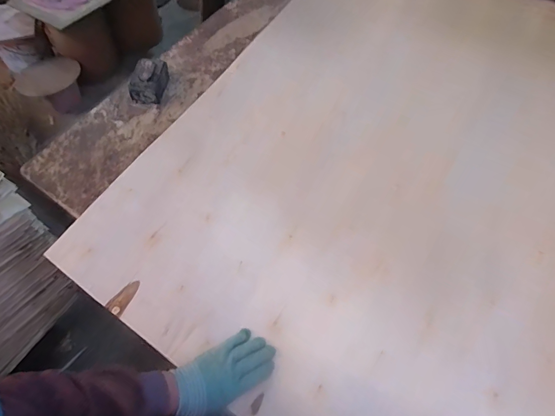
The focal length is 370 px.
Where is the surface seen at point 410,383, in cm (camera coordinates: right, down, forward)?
(19.8, 26.3, 63.7)

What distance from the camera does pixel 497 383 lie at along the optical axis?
2.092 feet

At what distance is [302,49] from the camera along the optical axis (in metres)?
1.012

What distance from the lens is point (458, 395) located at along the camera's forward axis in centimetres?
62.9

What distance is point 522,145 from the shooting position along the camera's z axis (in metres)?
0.861

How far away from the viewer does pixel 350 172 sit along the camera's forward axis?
82.2cm

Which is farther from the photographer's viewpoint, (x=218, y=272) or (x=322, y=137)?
(x=322, y=137)

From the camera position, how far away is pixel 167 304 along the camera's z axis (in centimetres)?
65.0

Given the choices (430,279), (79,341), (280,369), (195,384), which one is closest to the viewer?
(195,384)

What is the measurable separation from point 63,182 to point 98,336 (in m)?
0.829

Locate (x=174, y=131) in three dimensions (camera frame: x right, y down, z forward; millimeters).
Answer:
(-239, -179, 832)

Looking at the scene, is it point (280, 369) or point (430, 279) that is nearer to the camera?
point (280, 369)

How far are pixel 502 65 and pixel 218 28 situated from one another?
75.8cm

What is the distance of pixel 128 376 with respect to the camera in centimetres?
47.7

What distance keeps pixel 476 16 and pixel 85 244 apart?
1.122 meters

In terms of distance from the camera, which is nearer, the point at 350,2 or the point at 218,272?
the point at 218,272

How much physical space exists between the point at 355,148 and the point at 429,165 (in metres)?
0.155

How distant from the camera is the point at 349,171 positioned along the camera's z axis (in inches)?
32.40

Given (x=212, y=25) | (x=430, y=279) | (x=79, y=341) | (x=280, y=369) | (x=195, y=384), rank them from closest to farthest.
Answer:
(x=195, y=384)
(x=280, y=369)
(x=430, y=279)
(x=212, y=25)
(x=79, y=341)

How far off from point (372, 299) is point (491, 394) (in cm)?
19.9

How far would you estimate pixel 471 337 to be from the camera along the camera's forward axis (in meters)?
0.674

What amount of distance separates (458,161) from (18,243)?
3.415 ft

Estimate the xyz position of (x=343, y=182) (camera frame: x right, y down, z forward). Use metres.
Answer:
(0.134, -0.057, 0.810)
